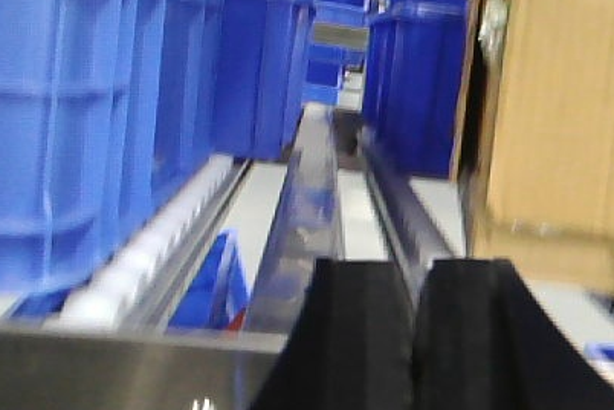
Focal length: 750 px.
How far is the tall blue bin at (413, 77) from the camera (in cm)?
74.1
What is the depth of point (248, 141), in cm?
71.3
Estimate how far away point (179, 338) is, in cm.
24.3
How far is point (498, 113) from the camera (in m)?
0.412
